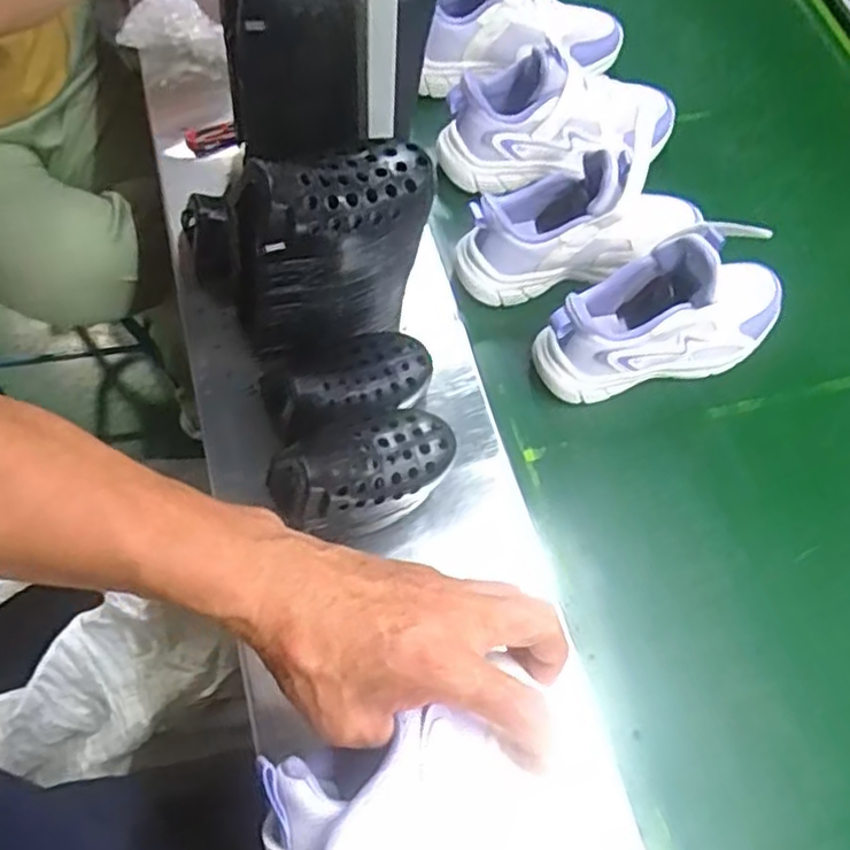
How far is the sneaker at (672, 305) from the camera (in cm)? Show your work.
Edges: (549, 390), (768, 267)
Real size across the view ≈ 20.7 cm
Size in pixels = √((768 − 549)² + (390 − 267)²) = 251 px
Focal length ≈ 770 px
Depth = focal length × real size / size in pixels = 770 × 20.7 / 251 = 63.5 cm
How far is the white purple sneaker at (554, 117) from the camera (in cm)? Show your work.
Edges: (435, 141), (673, 104)
Real size across the view ≈ 23.4 cm
Size in pixels = √((673 − 435)² + (141 − 104)²) = 241 px
Depth = focal length × real size / size in pixels = 770 × 23.4 / 241 = 74.8 cm
